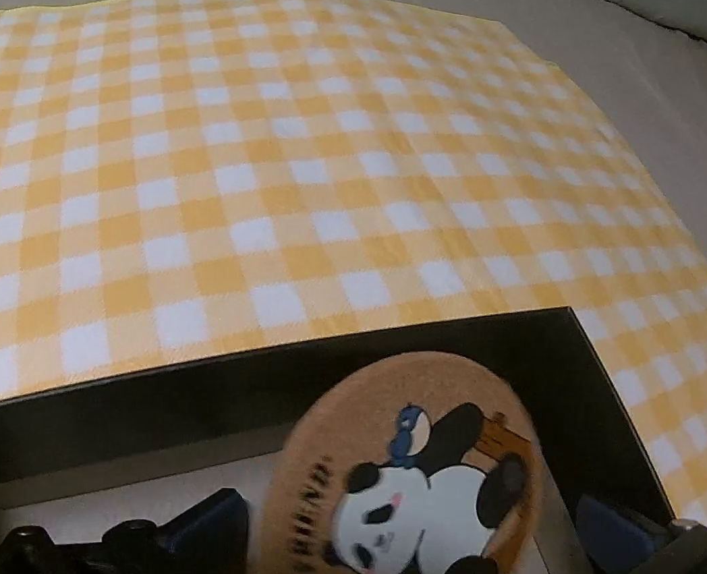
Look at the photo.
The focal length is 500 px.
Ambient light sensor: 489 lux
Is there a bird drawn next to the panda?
Yes, there is a small blue bird drawn next to the panda.

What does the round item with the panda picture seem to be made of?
It seems to be made of cork.

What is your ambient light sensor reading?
My ambient light sensor reads 489 lux.

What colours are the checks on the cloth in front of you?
Yellow and white

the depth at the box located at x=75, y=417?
around 10.6 cm

